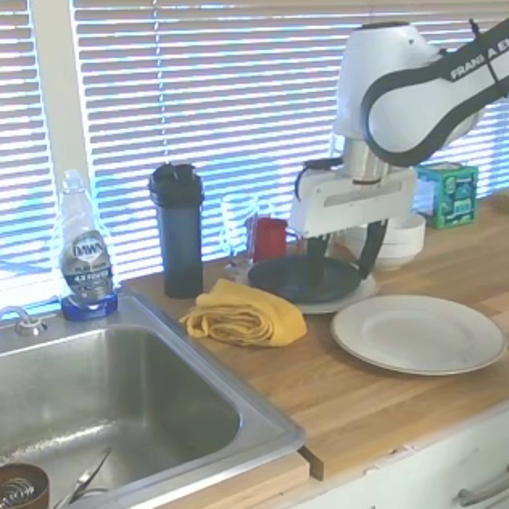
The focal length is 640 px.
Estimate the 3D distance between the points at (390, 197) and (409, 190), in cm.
3.4
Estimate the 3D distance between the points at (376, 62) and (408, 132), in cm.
13.4
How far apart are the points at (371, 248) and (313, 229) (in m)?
0.13
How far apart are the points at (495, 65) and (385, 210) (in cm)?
30.2
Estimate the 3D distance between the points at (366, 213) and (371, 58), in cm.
20.7
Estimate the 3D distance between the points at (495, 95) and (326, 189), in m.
0.24
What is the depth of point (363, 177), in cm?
82.2
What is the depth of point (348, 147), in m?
0.80
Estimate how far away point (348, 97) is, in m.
0.77
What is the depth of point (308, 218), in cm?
81.5
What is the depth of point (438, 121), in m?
0.64
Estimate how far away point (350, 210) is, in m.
0.85
